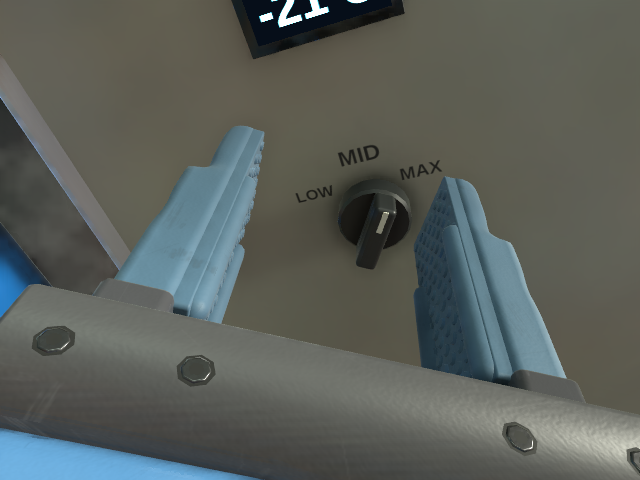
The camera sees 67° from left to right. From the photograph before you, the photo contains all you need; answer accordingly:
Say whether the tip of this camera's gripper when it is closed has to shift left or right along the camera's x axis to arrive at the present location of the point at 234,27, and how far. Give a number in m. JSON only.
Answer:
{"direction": "left", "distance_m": 0.039}

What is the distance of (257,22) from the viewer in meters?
0.173

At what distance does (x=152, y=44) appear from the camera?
18.3cm

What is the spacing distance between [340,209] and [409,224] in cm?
3.0

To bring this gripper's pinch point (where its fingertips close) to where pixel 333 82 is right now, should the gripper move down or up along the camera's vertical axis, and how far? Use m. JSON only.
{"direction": "up", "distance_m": 0.045}

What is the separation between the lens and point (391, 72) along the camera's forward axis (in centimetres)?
18.2

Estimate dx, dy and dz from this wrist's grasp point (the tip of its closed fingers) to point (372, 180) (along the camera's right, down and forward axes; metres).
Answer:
(0.015, -0.010, 0.053)

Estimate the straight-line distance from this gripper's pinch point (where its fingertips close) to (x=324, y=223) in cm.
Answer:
7.3

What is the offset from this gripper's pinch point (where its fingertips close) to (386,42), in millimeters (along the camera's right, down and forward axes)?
(17, -57, 23)

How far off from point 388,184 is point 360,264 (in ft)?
0.118

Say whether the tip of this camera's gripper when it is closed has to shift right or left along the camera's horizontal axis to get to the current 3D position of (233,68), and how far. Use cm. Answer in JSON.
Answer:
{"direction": "left", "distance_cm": 4.1}

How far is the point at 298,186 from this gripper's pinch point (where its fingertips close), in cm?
6.4

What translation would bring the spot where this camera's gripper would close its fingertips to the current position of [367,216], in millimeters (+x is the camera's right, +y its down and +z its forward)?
(12, 5, 50)

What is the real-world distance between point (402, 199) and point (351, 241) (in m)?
0.030

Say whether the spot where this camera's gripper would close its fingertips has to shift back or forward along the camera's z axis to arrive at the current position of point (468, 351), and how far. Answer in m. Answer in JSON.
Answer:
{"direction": "back", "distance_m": 0.059}

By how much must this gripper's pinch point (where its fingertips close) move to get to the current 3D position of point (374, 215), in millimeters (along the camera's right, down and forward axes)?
(14, 6, 37)

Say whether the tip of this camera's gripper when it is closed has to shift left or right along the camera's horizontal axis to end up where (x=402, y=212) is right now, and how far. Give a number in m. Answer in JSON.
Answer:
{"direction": "right", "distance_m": 0.027}

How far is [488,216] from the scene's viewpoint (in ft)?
0.707

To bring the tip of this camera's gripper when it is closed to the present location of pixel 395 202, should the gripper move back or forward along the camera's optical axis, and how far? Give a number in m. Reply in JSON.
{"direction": "forward", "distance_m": 0.049}

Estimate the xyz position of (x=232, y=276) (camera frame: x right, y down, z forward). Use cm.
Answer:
(-2.3, 0.9, 12.4)
